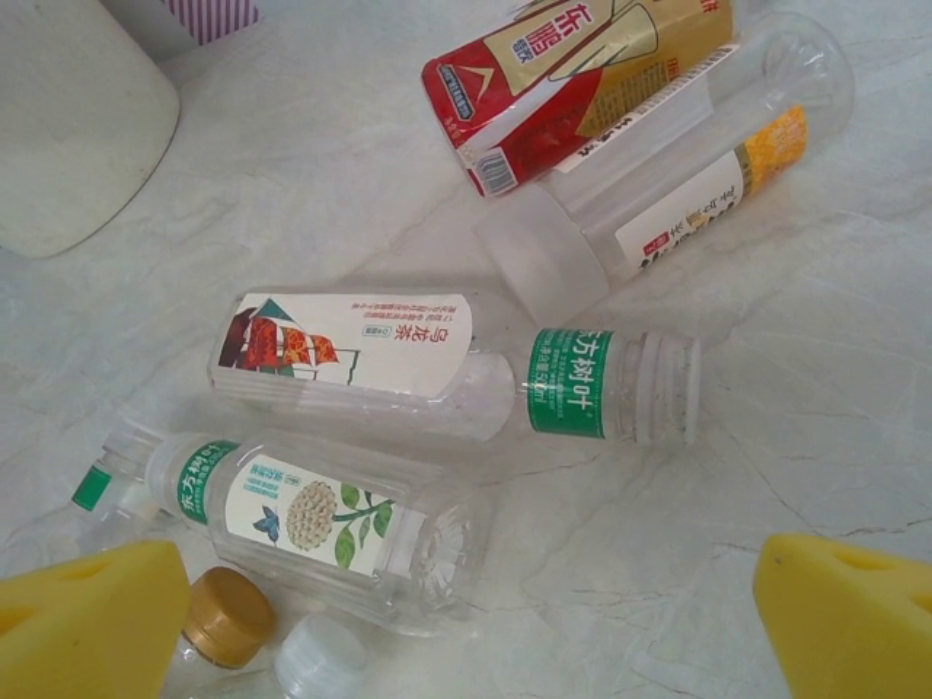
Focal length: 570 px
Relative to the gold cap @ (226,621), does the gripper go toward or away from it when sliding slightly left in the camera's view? Toward
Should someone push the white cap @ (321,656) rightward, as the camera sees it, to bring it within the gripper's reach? Yes
